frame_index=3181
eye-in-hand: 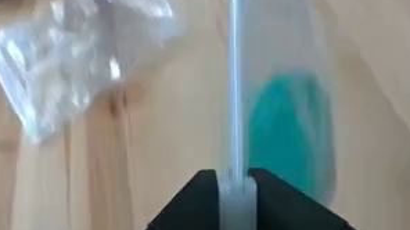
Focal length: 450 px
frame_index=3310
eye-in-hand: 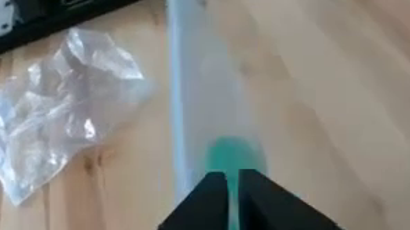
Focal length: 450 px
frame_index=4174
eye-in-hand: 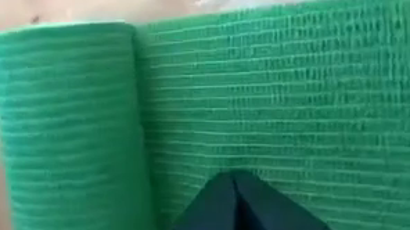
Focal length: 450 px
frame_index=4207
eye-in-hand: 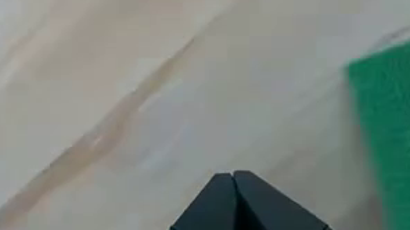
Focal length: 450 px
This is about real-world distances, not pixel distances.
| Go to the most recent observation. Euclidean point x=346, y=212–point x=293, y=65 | 2 inches |
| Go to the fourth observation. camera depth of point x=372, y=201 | 6 inches |
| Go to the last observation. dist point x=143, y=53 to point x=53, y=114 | 2 inches |
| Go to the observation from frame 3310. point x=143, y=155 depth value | 14 inches |
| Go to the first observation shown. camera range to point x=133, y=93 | 14 inches |
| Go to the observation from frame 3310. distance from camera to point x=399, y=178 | 12 inches |
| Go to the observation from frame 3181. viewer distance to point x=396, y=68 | 12 inches |
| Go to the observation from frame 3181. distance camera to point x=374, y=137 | 11 inches |
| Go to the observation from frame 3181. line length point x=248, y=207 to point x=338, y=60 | 10 inches |
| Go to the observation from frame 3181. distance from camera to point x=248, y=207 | 4 inches |
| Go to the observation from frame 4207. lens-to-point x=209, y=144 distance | 7 inches |
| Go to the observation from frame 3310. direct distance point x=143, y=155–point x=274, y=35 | 7 inches |
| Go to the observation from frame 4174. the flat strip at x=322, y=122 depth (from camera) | 4 inches |
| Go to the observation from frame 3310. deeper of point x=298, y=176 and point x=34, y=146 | point x=34, y=146 |
